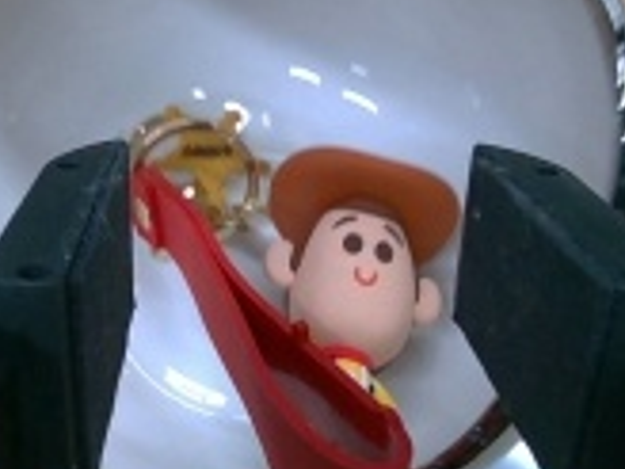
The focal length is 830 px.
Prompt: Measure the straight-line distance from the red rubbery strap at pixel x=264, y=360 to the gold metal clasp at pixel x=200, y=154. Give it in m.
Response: Close to 0.073 m.

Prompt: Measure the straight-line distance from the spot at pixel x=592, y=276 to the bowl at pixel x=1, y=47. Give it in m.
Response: Close to 0.132 m.

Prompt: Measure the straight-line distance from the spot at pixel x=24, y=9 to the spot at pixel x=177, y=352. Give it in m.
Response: Close to 0.084 m.

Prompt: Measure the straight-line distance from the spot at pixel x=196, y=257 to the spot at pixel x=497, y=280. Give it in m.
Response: Close to 0.072 m.

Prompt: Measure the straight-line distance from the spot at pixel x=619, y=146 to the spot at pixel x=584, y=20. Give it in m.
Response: Close to 0.022 m.

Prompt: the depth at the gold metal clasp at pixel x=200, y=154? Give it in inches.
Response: Somewhere near 7.4 in.

